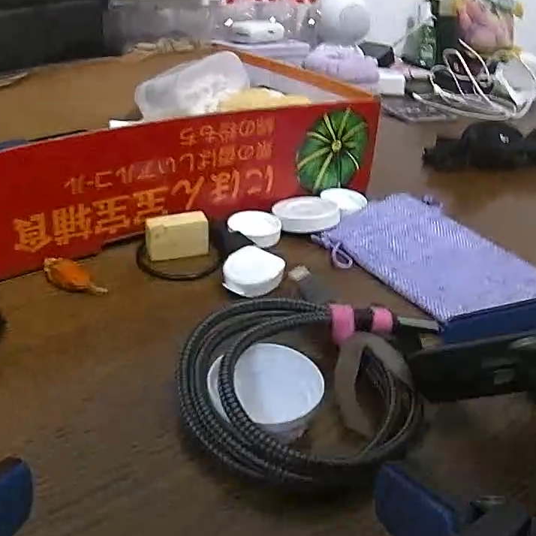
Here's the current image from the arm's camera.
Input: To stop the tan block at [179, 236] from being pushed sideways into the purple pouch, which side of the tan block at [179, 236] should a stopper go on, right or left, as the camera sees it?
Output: right
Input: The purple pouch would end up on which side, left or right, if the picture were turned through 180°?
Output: left
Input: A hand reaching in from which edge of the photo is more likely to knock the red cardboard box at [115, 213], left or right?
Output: left
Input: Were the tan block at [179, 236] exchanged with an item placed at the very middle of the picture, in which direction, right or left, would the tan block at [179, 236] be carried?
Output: right
